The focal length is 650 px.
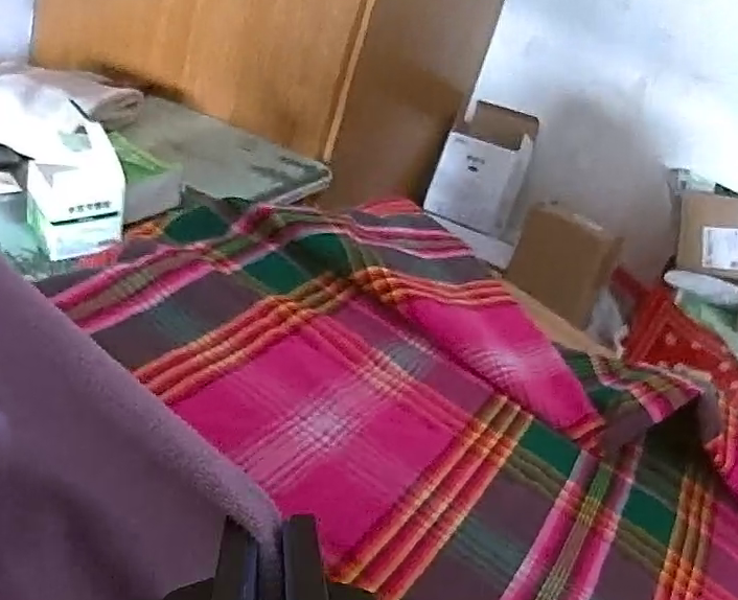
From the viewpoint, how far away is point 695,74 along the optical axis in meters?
1.197

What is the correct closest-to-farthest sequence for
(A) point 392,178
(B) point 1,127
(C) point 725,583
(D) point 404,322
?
(C) point 725,583
(D) point 404,322
(B) point 1,127
(A) point 392,178

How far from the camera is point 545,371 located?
0.436 meters

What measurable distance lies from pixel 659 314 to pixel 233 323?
0.998 metres

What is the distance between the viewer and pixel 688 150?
1.257 metres

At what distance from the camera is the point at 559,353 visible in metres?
0.470

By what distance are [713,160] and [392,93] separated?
71.6 centimetres

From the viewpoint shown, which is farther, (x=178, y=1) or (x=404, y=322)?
(x=178, y=1)

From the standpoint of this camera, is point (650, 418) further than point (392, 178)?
No

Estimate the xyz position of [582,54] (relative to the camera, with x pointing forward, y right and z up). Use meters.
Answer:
(1.309, 0.484, 0.545)

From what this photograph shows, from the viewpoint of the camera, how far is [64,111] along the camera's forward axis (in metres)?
0.734

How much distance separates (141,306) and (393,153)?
0.928m

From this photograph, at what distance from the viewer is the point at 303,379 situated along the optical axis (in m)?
0.365

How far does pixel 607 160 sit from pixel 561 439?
1.114m

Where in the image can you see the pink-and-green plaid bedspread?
(593, 483)

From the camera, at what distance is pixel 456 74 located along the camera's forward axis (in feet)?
4.337

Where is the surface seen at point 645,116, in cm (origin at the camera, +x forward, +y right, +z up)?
(128.4, 61.0, 40.6)

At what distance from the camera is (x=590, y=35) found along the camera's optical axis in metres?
1.284
